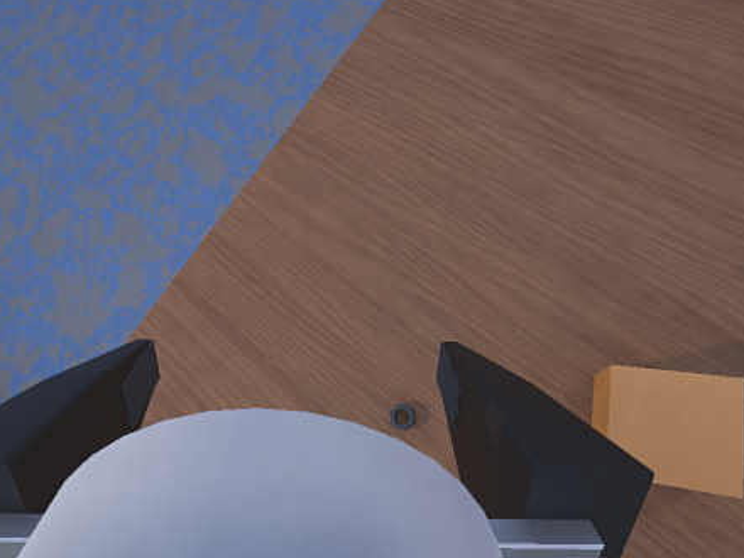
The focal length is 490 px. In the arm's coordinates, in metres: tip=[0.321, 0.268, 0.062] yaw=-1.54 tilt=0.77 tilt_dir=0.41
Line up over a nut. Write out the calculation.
Nut: at (394, 416)
Spot straight below the gripper: (393, 391)
Offset right in the image ≈ 0.002 m
Offset up in the image ≈ -0.014 m
Image right, in the arm's axes = (cos(yaw), sin(yaw)) = (cos(-1.54), sin(-1.54)) = (0.031, -1.000)
Image up, in the arm's axes = (-sin(yaw), cos(yaw)) = (1.000, 0.031)
Move = offset right × image right + offset up × image up = 0.002 × (0.031, -1.000) + (-0.014) × (1.000, 0.031) = (-0.014, -0.002) m
Target = tip + move = (0.321, 0.268) + (-0.014, -0.002) = (0.307, 0.266) m
Length of the move = √((-0.014)² + (-0.002)²) = 0.014 m
Lined up before moving (within 0.02 m)? 0.014 < 0.02, so yes
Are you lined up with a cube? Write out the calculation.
Cube: at (675, 425)
Spot straight below the gripper: (393, 391)
Offset right in the image ≈ 0.123 m
Offset up in the image ≈ -0.019 m
Image right, in the arm's axes = (cos(yaw), sin(yaw)) = (cos(-1.54), sin(-1.54)) = (0.031, -1.000)
Image up, in the arm's axes = (-sin(yaw), cos(yaw)) = (1.000, 0.031)
Move = offset right × image right + offset up × image up = 0.123 × (0.031, -1.000) + (-0.019) × (1.000, 0.031) = (-0.015, -0.124) m
Target = tip + move = (0.321, 0.268) + (-0.015, -0.124) = (0.306, 0.144) m
Length of the move = √((-0.015)² + (-0.124)²) = 0.125 m
Lined up (within 0.02 m)? 0.125 ≥ 0.02, so no
